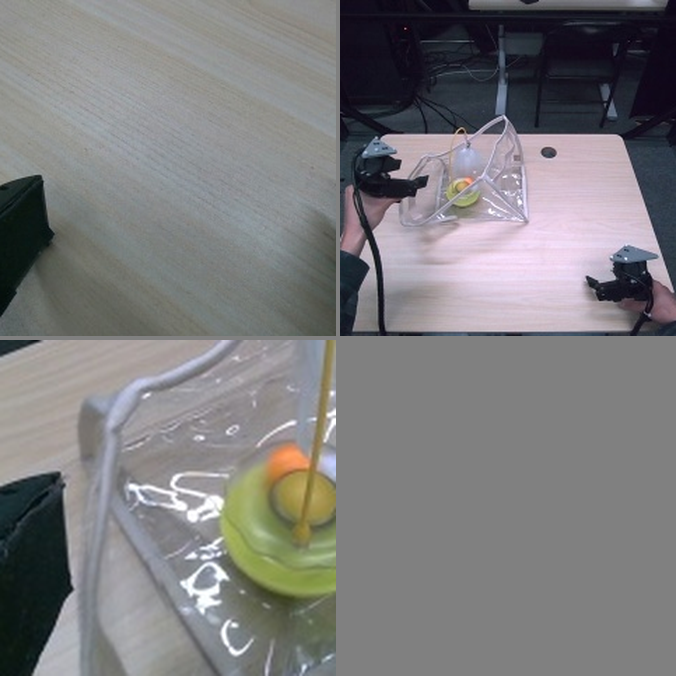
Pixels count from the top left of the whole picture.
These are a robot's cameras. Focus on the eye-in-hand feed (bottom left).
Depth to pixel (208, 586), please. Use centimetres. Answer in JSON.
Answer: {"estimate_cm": 30.5}
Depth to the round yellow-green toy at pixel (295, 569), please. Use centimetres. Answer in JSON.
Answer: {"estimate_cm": 26.3}
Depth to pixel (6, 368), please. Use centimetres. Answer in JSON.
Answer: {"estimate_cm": 42.9}
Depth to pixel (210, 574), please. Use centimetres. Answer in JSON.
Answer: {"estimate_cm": 30.9}
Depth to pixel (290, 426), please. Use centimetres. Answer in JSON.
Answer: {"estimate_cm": 36.1}
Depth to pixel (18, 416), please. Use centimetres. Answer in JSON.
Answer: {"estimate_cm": 39.8}
